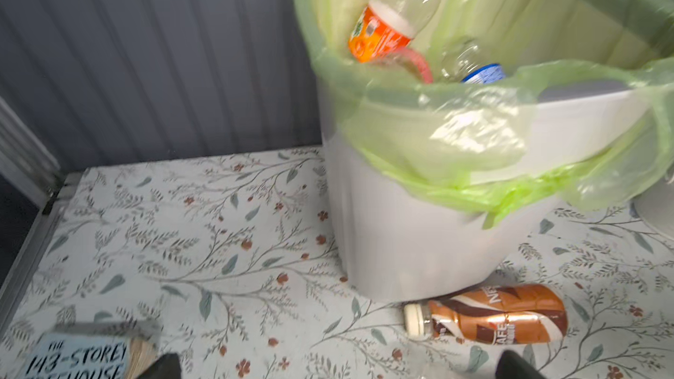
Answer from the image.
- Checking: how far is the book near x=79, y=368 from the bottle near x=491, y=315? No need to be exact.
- 0.44 meters
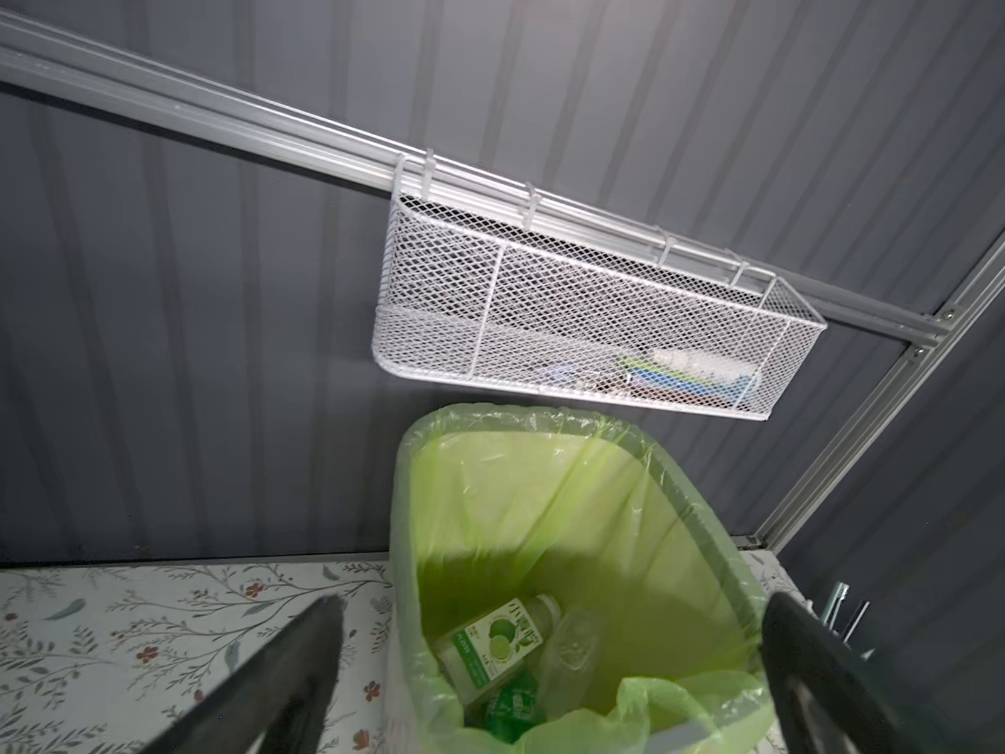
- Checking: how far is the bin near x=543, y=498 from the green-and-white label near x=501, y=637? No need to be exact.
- 0.13 meters
